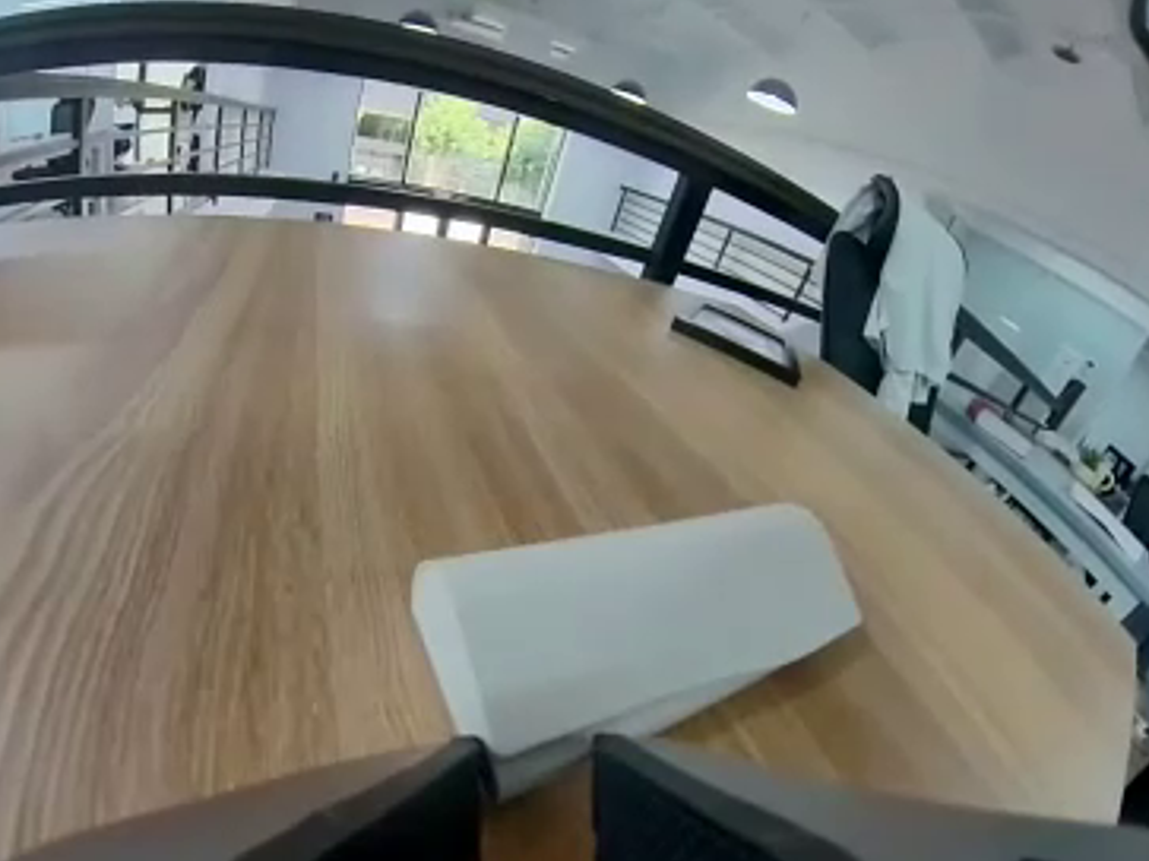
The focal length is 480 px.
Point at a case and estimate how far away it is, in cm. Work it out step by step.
Pixel: (640, 609)
Opposite edges: (600, 537), (680, 720)
Size in the image = sqrt((680 - 600)^2 + (720 - 537)^2) = 200 px
True size: about 6.0 cm
Distance from the camera = focal length * true size / size in the image = 480 * 6.0 / 200 = 14.4 cm
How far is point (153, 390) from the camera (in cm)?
19.3
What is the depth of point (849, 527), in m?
0.261
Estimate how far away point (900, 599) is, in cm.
21.5
